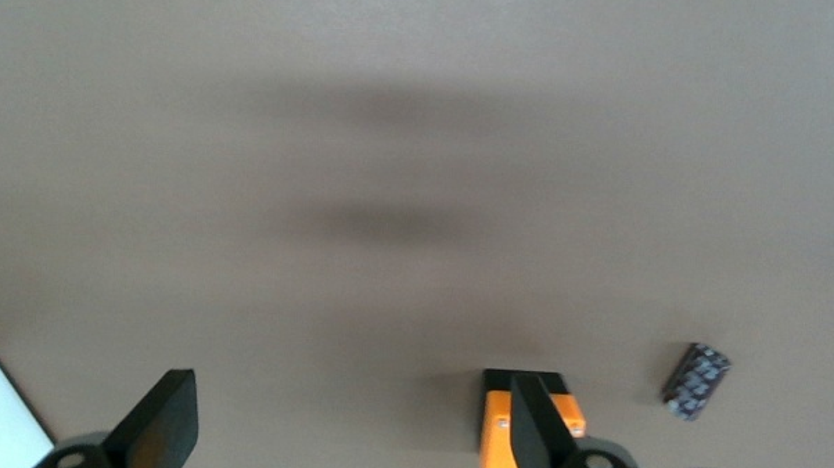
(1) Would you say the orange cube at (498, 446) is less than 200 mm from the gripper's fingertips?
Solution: nope
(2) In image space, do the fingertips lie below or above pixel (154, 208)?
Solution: below
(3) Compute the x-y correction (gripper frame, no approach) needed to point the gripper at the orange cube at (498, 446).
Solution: right 97 mm / down 177 mm
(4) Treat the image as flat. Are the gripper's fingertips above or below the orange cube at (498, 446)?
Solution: above
